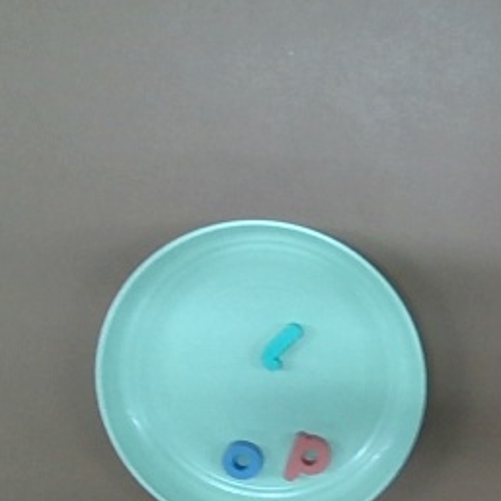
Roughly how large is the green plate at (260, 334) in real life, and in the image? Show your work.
True span ≈ 19.8 cm
Edge pixels: (144, 262), (377, 495)
Span in pixels = √((377 − 144)² + (495 − 262)²) = 330 px
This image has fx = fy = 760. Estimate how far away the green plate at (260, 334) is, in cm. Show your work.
Distance = focal length × true span ÷ span in pixels = 760 × 19.8 ÷ 330 = 45.6 cm
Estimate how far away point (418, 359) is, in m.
0.447
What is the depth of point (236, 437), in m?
0.481
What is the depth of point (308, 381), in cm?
47.3
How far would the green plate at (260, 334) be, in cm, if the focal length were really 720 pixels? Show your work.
Distance = focal length × true span ÷ span in pixels = 720 × 19.8 ÷ 330 = 43.2 cm
